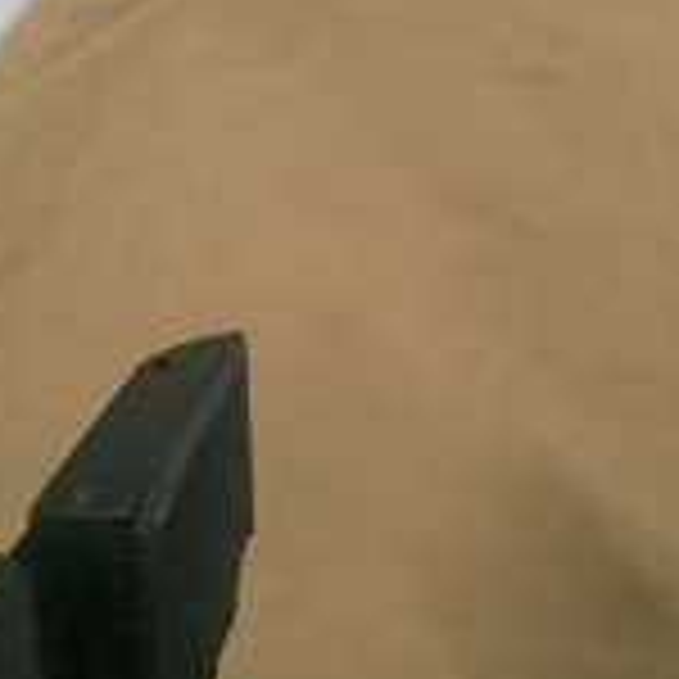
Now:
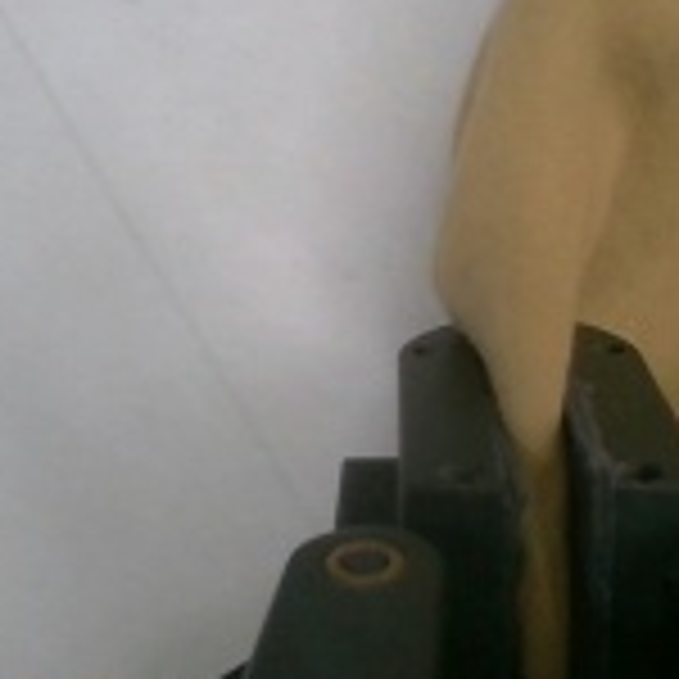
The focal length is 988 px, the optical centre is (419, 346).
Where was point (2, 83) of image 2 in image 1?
out of view
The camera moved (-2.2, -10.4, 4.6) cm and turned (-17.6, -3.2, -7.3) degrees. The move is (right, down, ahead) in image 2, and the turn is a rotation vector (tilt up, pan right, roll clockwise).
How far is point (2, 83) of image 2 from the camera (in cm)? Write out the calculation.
Match in image 1: out of view, so can't triangulate
Depth by eye ≈ 13.4 cm
